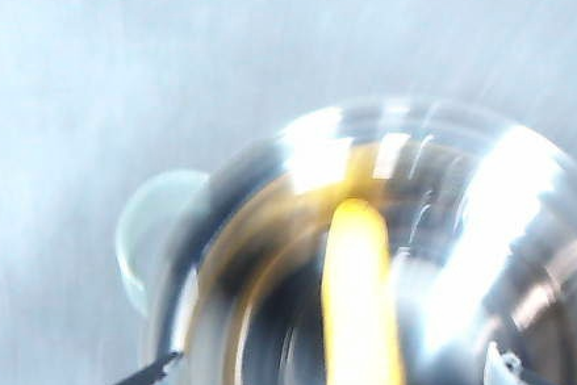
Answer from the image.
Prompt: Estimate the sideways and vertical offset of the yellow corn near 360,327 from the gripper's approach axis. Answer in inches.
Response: 0.3 in right, 3.4 in down

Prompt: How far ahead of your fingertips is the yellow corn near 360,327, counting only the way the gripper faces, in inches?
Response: 6.9 in

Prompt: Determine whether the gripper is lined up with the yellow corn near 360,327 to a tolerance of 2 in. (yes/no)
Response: no

